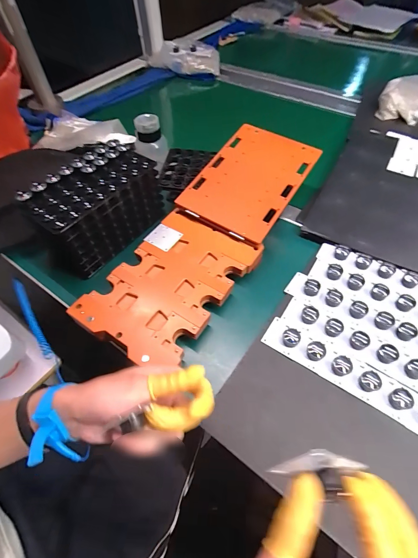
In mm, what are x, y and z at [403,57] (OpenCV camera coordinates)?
(732, -830, 1052)

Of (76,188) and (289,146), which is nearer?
(76,188)

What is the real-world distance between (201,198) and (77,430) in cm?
36.5

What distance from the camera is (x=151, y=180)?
46.7cm

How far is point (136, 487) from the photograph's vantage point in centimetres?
38.8

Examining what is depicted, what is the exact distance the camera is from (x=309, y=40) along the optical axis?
110.8cm

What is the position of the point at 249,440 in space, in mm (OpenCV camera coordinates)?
(44, 174, 302)

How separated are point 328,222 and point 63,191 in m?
0.442

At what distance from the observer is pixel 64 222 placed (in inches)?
14.74

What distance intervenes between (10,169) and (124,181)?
29.7 cm

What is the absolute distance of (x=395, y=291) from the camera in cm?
41.0

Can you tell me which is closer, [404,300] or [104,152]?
[404,300]

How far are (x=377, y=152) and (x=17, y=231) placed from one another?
70.2 cm

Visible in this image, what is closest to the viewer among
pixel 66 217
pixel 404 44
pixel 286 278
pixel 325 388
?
pixel 325 388

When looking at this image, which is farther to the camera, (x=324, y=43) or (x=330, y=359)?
(x=324, y=43)

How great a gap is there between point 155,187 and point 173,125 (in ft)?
2.024

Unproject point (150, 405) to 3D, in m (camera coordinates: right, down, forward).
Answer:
(-0.047, 0.102, 0.226)

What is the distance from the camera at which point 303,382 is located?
13.56 inches

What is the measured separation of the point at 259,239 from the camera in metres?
0.428

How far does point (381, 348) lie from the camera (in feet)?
1.159

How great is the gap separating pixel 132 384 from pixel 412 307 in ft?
1.246

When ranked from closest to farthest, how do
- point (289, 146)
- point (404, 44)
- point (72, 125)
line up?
point (289, 146) → point (72, 125) → point (404, 44)

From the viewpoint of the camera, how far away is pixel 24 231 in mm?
460
